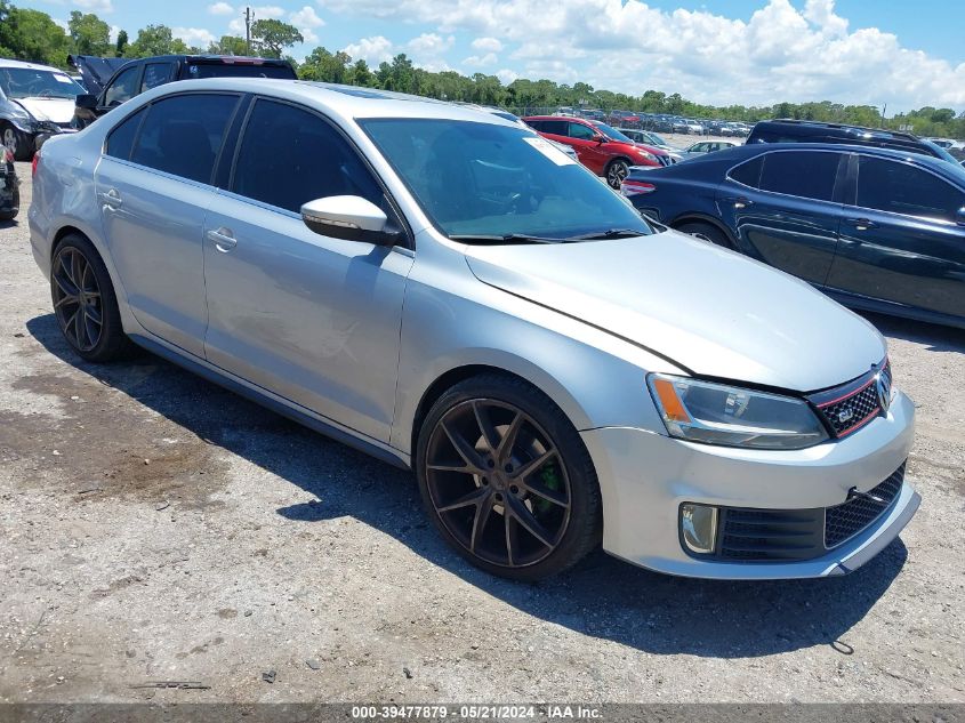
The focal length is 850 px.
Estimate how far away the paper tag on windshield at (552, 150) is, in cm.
438.3
